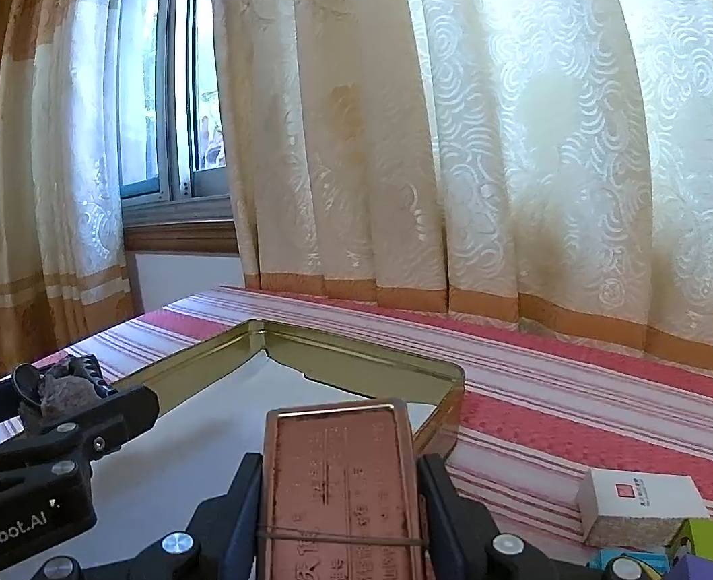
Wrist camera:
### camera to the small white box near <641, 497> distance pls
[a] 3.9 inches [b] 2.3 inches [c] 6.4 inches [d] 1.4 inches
c

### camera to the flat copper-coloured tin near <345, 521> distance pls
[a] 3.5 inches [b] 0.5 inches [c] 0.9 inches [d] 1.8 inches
a

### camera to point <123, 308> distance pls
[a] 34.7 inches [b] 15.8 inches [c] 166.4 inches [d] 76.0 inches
a

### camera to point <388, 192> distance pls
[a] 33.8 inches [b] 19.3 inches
b

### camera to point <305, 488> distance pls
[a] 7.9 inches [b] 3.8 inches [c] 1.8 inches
b

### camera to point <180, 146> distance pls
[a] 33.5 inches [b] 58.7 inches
a

